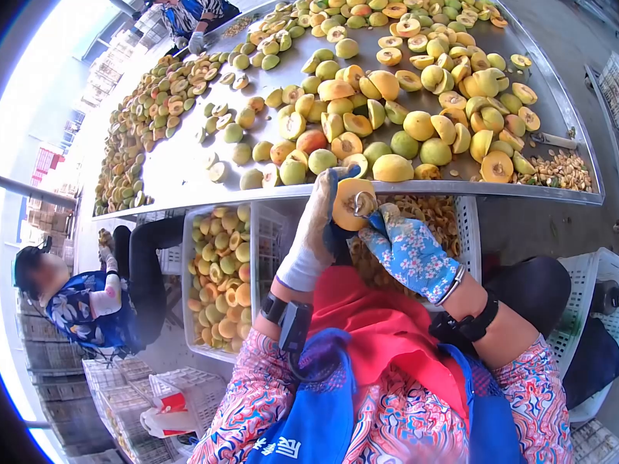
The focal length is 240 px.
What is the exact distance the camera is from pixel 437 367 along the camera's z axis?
189 mm

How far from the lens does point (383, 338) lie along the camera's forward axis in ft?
0.897

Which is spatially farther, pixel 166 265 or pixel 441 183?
pixel 166 265

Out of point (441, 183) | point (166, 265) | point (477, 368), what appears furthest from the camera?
point (166, 265)

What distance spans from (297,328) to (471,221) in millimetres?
457

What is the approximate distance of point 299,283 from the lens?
12.56 inches

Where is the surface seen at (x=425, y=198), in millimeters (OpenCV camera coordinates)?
(356, -108, 667)

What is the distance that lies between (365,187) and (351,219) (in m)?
0.045

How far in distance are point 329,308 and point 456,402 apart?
296mm

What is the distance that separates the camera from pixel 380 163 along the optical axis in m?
0.377

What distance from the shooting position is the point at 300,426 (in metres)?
0.171

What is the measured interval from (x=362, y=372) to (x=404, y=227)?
180 mm

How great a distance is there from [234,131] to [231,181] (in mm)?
134

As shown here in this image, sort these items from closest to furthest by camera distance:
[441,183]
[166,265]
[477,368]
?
[477,368], [441,183], [166,265]

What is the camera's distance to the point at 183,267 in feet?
2.640

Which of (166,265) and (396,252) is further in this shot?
(166,265)

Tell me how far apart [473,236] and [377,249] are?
0.336m

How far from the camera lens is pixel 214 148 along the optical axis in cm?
65.2

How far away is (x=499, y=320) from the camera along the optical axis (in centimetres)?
20.3

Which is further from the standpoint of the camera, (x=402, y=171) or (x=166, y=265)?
(x=166, y=265)

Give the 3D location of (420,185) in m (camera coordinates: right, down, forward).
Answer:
(0.173, -0.075, 0.340)

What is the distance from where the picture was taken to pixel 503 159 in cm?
29.8

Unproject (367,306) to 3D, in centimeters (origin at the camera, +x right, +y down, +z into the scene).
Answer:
(11.1, 14.6, 43.9)
